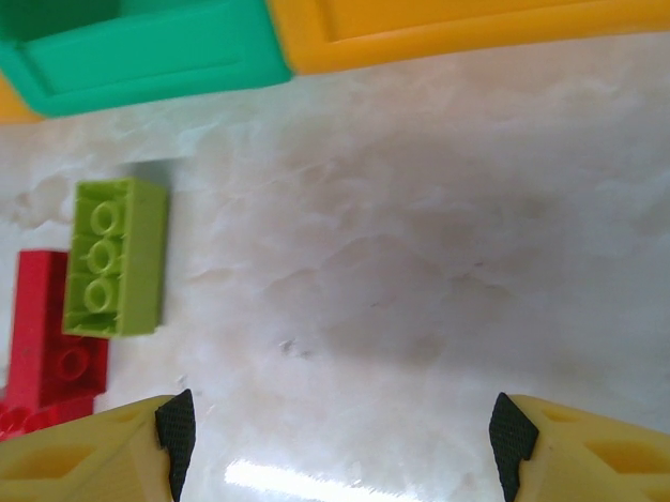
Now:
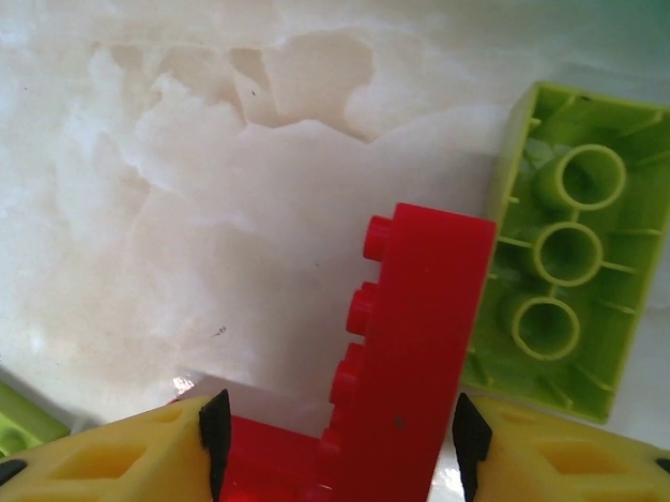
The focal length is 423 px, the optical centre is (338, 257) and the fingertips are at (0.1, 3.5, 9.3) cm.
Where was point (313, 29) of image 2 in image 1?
[46, 176]
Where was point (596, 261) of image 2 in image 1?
[112, 256]
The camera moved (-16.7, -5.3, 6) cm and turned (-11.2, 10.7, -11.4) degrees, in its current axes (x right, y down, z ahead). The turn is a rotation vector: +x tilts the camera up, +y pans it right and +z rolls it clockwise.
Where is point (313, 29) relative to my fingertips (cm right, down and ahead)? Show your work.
In image 1: (46, 176)
Lens distortion: small
With the camera's turn undone = (46, 176) rotated by (11.2, -10.7, 11.4) degrees = (-84, -19)
Parallax in x = -84 - 313 = -397 px
Pixels from centre = -84 - 338 = -422 px
Depth = (focal length · move right - pixels from centre · move ahead) / parallax = (423 · (-16.7) - (-422) · 6) / (-397) = (-7064.1 - (-2532)) / (-397) = -4532.1 / (-397) = 11.4 cm
Right of the camera = (x - centre x) · depth / focal length = (313 - 338) · 11.4 / 423 = -0.7 cm
Down from the camera = (y - centre y) · depth / focal length = (29 - 257) · 11.4 / 423 = -6.1 cm
Offset = (right, down, depth) - fingertips = (-0.7, -6.1, 11.4) - (0.1, 3.5, 9.3) = (-0.8, -9.6, 2.1) cm
Is that point where the fingertips would close? no
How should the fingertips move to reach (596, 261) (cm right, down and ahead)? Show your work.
In image 1: (112, 256)
Lens distortion: small
With the camera's turn undone = (112, 256) rotated by (11.2, -10.7, 11.4) degrees = (3, 105)
Parallax in x = 3 - 596 = -593 px
Pixels from centre = 3 - 338 = -335 px
Depth = (focal length · move right - pixels from centre · move ahead) / parallax = (423 · (-16.7) - (-335) · 6) / (-593) = (-7064.1 - (-2010)) / (-593) = -5054.1 / (-593) = 8.5 cm
Right of the camera = (x - centre x) · depth / focal length = (596 - 338) · 8.5 / 423 = 5.2 cm
Down from the camera = (y - centre y) · depth / focal length = (261 - 257) · 8.5 / 423 = 0.1 cm
Offset = (right, down, depth) - fingertips = (5.2, 0.1, 8.5) - (0.1, 3.5, 9.3) = (5.1, -3.4, -0.8) cm
Is that point where the fingertips would close? no
